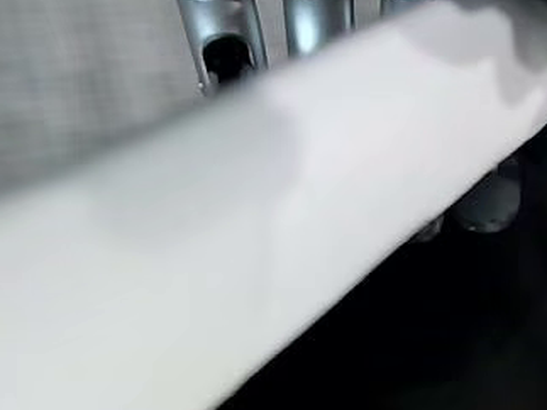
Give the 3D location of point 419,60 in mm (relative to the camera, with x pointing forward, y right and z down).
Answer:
(67, 19, -19)

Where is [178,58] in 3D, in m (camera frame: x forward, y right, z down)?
(0.732, -0.122, -0.196)

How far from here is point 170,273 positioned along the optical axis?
58mm

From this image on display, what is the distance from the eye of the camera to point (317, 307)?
0.213 feet

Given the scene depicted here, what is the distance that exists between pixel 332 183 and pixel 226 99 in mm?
16

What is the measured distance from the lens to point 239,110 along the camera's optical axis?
6.2 centimetres

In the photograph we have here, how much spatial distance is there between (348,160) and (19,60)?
654mm

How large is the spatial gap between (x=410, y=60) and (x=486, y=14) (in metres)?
0.01

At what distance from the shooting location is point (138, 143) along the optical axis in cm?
5.9

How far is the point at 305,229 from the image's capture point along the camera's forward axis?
6.4 cm

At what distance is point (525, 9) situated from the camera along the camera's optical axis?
0.232ft

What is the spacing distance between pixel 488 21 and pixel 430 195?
27 millimetres

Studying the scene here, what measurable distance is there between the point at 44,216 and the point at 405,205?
1.60 inches

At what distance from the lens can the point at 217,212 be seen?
0.06 m

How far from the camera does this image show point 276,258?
0.06 meters

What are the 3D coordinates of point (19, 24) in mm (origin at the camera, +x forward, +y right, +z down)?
(642, -274, -202)

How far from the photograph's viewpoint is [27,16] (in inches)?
25.56

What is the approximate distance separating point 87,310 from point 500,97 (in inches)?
2.29
